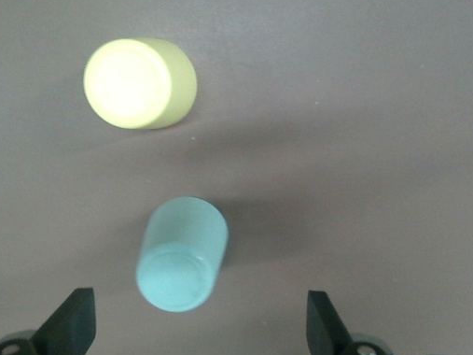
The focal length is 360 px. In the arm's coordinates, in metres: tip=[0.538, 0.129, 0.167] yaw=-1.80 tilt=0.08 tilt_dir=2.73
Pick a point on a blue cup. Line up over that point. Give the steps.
Blue cup: pixel (185, 240)
Where the gripper would land: (217, 196)
Offset right in the picture: about -0.022 m
Offset up in the picture: about -0.013 m
Picture right, in the arm's axes = (cos(yaw), sin(yaw)) = (cos(-1.80), sin(-1.80)) = (-0.227, -0.974)
Picture up, in the arm's axes = (-sin(yaw), cos(yaw)) = (0.974, -0.227)
Move = offset right * picture right + offset up * picture up = -0.022 * (-0.227, -0.974) + (-0.013) * (0.974, -0.227) = (-0.008, 0.024) m
New position = tip + move = (0.538, 0.129) + (-0.008, 0.024) = (0.530, 0.153) m
Length of the move = sqrt((-0.008)^2 + 0.024^2) = 0.025 m
Lined up before the move (within 0.02 m)? 0.025 >= 0.02, so no
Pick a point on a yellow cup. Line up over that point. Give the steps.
Yellow cup: pixel (139, 81)
Where the gripper would land: (217, 196)
Offset right in the picture: about -0.045 m
Offset up in the picture: about 0.100 m
Picture right, in the arm's axes = (cos(yaw), sin(yaw)) = (cos(-1.80), sin(-1.80)) = (-0.227, -0.974)
Picture up, in the arm's axes = (-sin(yaw), cos(yaw)) = (0.974, -0.227)
Move = offset right * picture right + offset up * picture up = -0.045 * (-0.227, -0.974) + 0.100 * (0.974, -0.227) = (0.108, 0.021) m
New position = tip + move = (0.538, 0.129) + (0.108, 0.021) = (0.646, 0.150) m
Length of the move = sqrt(0.108^2 + 0.021^2) = 0.110 m
Lined up before the move (within 0.02 m)? 0.110 >= 0.02, so no
